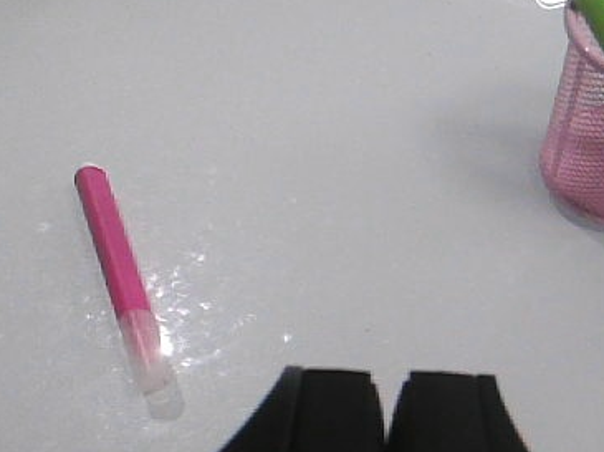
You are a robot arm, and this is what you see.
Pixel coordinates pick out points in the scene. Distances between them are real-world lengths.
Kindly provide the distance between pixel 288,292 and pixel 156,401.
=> Looks like 0.077 m.
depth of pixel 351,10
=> I'd estimate 0.506 m.
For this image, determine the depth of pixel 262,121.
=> Approximately 0.455 m.
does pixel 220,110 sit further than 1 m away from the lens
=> Nope.
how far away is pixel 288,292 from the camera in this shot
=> Maybe 0.386 m.
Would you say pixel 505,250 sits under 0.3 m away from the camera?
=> Nope.
